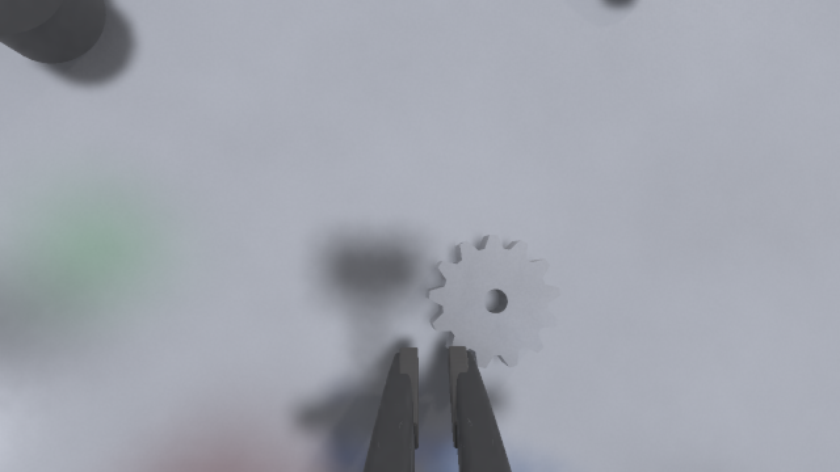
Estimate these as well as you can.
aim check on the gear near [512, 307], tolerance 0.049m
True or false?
True.

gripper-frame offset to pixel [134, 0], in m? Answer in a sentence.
The move is 0.089m left, 0.089m up and 0.055m forward.

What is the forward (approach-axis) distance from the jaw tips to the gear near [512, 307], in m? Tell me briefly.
About 0.009m along the axis.

